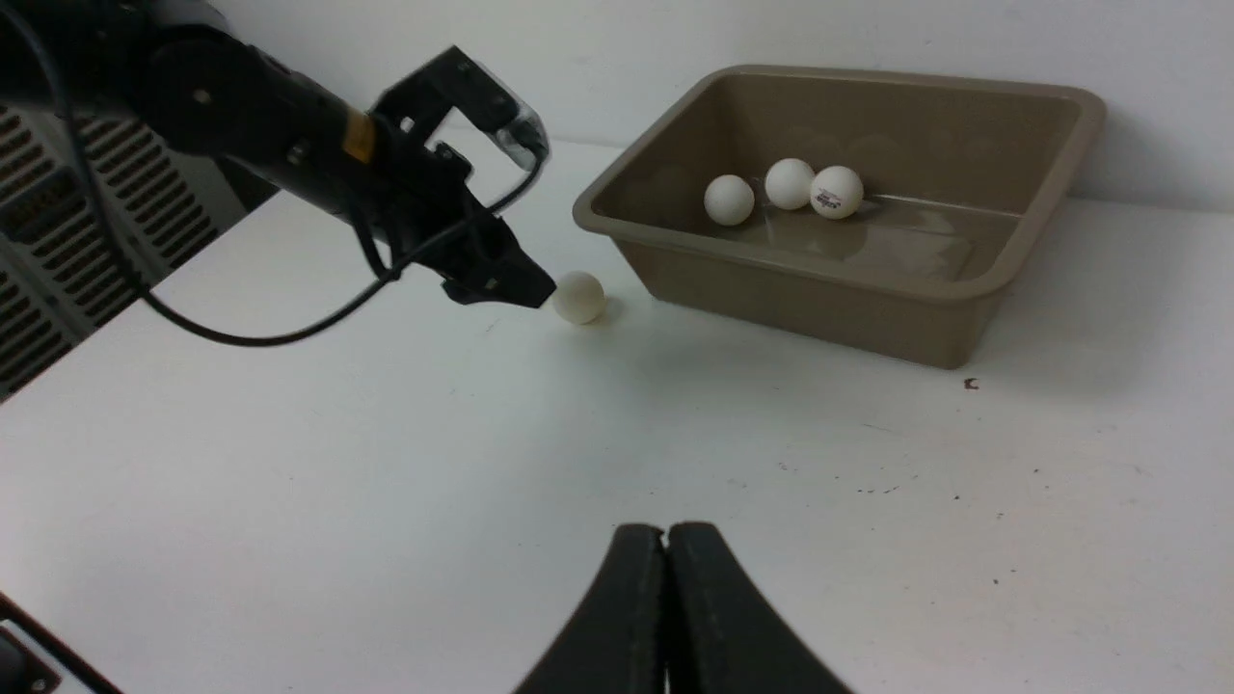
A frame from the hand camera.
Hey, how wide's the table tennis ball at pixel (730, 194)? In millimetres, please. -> 39 mm
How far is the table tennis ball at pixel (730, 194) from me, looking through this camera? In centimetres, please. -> 70.1 cm
